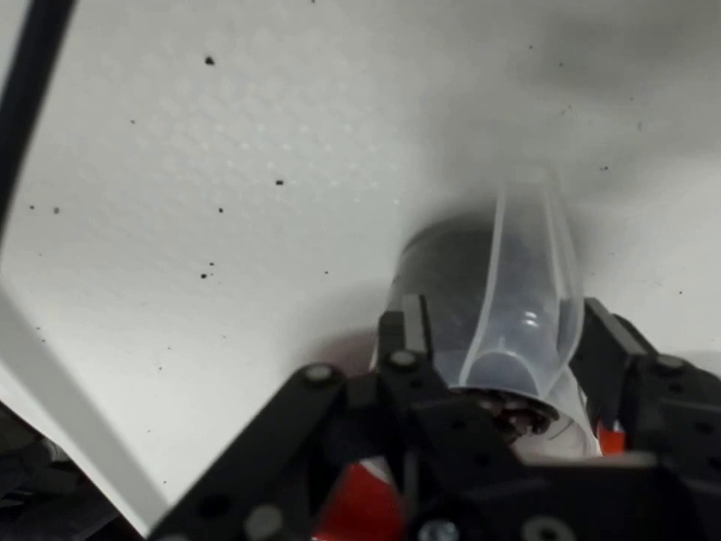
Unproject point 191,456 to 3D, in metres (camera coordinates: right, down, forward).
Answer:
(-0.126, 0.140, 0.423)

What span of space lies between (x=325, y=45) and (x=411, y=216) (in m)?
0.076

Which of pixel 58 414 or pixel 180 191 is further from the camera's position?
pixel 58 414

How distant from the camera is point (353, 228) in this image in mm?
239

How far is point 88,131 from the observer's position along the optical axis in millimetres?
226

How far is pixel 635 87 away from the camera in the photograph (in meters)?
0.178

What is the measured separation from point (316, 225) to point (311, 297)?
0.048m

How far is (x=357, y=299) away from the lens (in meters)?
0.271

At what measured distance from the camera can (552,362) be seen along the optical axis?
0.166 meters

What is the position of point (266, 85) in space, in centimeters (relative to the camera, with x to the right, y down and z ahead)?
(-3.3, -6.6, 20.0)

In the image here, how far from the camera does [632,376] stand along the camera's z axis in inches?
4.97

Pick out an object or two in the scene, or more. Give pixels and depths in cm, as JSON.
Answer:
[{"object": "cylinder", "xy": [441, 282], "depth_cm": 20.1}]

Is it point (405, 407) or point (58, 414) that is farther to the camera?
point (58, 414)

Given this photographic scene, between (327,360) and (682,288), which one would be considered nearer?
(682,288)

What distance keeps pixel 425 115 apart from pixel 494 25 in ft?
0.125

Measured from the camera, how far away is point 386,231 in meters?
0.238

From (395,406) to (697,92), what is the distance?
14.9cm

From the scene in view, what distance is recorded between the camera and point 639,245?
22.0 centimetres
